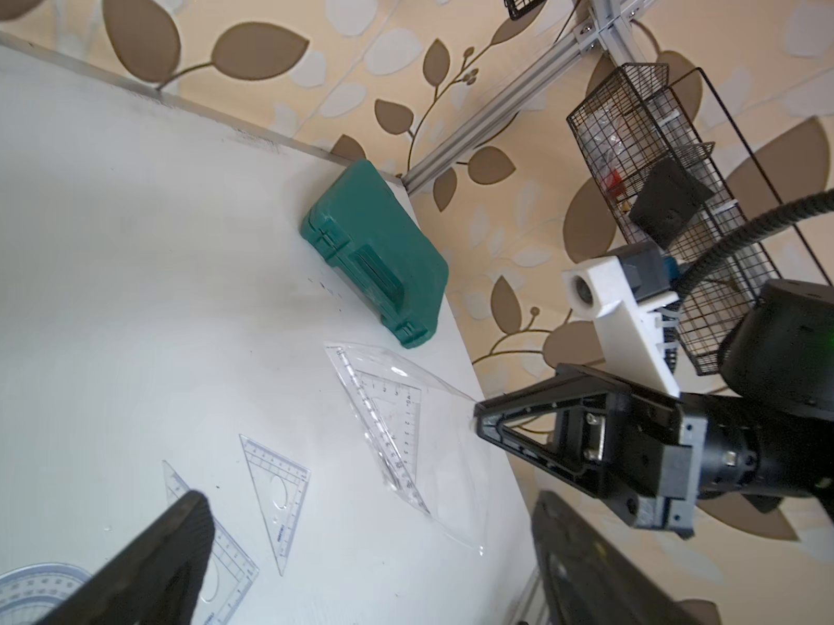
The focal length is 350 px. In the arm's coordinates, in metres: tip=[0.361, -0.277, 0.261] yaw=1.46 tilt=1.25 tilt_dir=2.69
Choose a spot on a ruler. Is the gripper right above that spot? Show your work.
Ruler: pixel (281, 478)
Going straight down, the gripper lands at: (120, 555)
Offset right in the picture ≈ 0.112 m
Offset up in the picture ≈ 0.062 m
Picture right, in the arm's axes = (cos(yaw), sin(yaw)) = (cos(1.46), sin(1.46)) = (0.111, 0.994)
Picture up, in the arm's axes = (-sin(yaw), cos(yaw)) = (-0.994, 0.111)
Move = offset right × picture right + offset up × picture up = 0.112 × (0.111, 0.994) + 0.062 × (-0.994, 0.111) = (-0.049, 0.118) m
Goal = tip + move = (0.361, -0.277) + (-0.049, 0.118) = (0.312, -0.159) m
Distance to move = √((-0.049)² + 0.118²) = 0.128 m
Lined up (within 0.02 m)? 0.128 ≥ 0.02, so no
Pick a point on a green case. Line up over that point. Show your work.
Green case: pixel (357, 226)
Going straight down, the gripper lands at: (120, 555)
Offset right in the picture ≈ 0.134 m
Offset up in the picture ≈ 0.352 m
Picture right, in the arm's axes = (cos(yaw), sin(yaw)) = (cos(1.46), sin(1.46)) = (0.111, 0.994)
Picture up, in the arm's axes = (-sin(yaw), cos(yaw)) = (-0.994, 0.111)
Move = offset right × picture right + offset up × picture up = 0.134 × (0.111, 0.994) + 0.352 × (-0.994, 0.111) = (-0.335, 0.172) m
Goal = tip + move = (0.361, -0.277) + (-0.335, 0.172) = (0.026, -0.105) m
Distance to move = √((-0.335)² + 0.172²) = 0.377 m
Already lined up (within 0.02 m)? 0.377 ≥ 0.02, so no
